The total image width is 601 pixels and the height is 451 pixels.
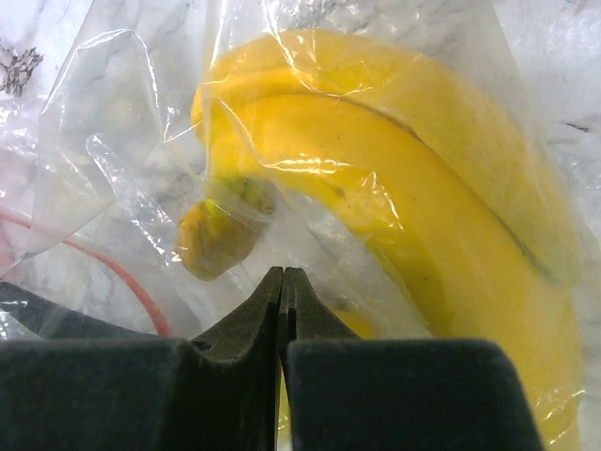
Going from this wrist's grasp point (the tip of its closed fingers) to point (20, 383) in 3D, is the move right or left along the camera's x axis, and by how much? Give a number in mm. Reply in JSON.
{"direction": "left", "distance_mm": 17}

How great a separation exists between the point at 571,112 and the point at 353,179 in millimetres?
75

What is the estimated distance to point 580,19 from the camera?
11.3 cm

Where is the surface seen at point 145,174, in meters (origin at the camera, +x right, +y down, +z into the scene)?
(-0.108, -0.036, 0.252)

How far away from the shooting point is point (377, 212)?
0.13 meters

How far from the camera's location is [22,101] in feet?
0.95

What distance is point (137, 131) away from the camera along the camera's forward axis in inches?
9.23

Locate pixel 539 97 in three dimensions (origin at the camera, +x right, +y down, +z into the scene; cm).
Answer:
(8.1, -4.4, 12.4)

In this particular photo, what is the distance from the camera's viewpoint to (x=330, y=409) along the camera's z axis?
30mm

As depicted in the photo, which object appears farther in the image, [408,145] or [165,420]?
[408,145]

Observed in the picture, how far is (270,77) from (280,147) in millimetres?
30

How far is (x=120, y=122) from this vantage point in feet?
0.79

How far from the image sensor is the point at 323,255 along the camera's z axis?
0.20m

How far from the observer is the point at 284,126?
0.14 m

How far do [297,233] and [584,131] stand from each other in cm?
13.1

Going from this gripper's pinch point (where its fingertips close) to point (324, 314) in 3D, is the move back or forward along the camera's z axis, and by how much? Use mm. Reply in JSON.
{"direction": "back", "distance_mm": 56}

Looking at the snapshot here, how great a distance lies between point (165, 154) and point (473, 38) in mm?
180

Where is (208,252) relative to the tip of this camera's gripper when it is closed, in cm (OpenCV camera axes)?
(-4.0, -0.6, 3.5)

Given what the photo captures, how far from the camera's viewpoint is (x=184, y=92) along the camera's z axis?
20.3cm

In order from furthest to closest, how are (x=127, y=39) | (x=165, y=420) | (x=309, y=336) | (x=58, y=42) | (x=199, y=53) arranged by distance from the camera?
(x=58, y=42) → (x=127, y=39) → (x=199, y=53) → (x=309, y=336) → (x=165, y=420)

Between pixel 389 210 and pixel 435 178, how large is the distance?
22mm

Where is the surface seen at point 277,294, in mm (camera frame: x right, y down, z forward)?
(-7, 20, 109)

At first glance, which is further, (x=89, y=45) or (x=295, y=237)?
(x=89, y=45)

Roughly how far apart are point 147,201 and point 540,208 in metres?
0.24

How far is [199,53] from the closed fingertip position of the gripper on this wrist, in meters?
0.12

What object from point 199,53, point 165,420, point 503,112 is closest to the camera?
point 165,420
